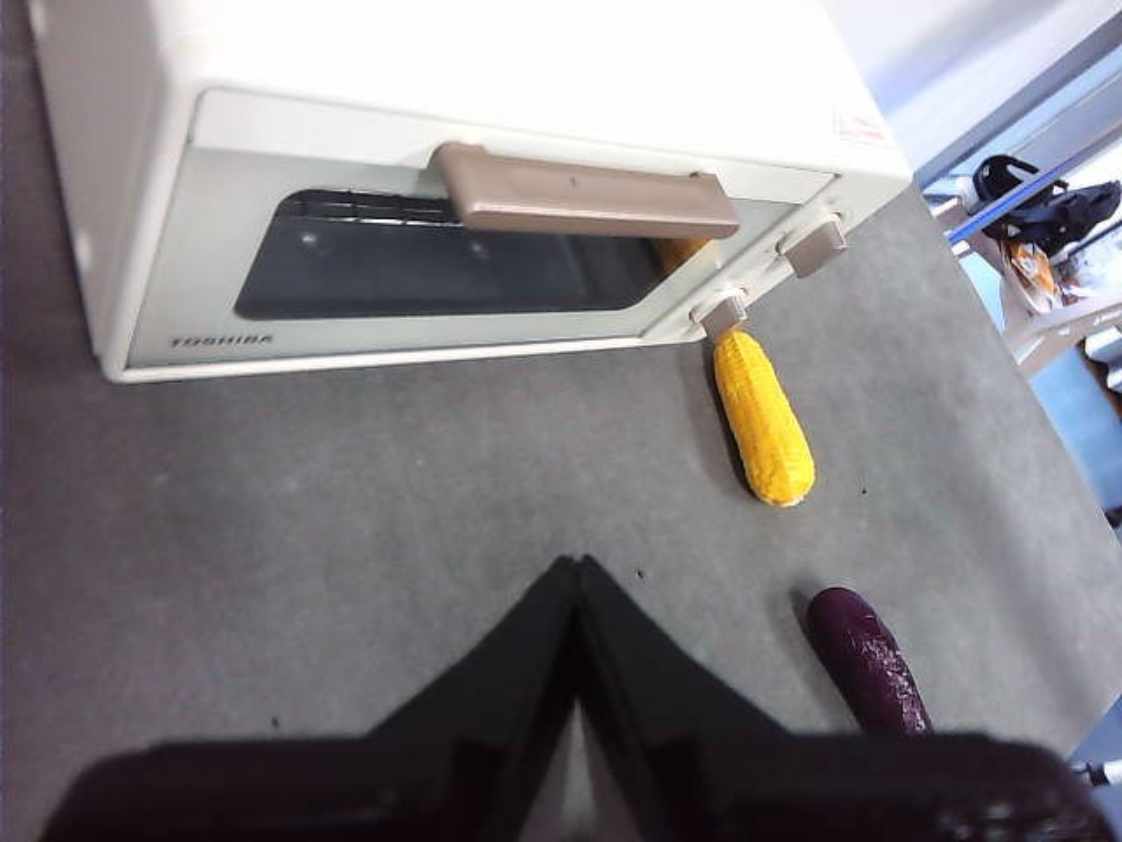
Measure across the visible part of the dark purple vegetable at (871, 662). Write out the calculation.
Actual span ≈ 4.5 cm
Opposite edges: (834, 681), (899, 649)
Span in the image = sqrt((899 - 834)^2 + (681 - 649)^2) = 72 px
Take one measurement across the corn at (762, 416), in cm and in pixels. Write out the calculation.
Actual span ≈ 4.0 cm
Opposite edges: (732, 427), (789, 408)
Span in the image = sqrt((789 - 732)^2 + (427 - 408)^2) = 60 px
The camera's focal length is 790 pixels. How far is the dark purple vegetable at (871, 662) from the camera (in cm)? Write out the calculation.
Distance = focal length * actual span / span in the image = 790 * 4.5 / 72 = 49.4 cm
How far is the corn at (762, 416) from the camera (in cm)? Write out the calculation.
Distance = focal length * actual span / span in the image = 790 * 4.0 / 60 = 52.7 cm
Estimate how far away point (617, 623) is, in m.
0.104
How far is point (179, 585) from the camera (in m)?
0.338
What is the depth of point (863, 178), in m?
0.385
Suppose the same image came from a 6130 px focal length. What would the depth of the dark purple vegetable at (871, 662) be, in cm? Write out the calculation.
Distance = focal length * actual span / span in the image = 6130 * 4.5 / 72 = 383.1 cm
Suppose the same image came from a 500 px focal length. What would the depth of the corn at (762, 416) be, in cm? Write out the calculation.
Distance = focal length * actual span / span in the image = 500 * 4.0 / 60 = 33.3 cm
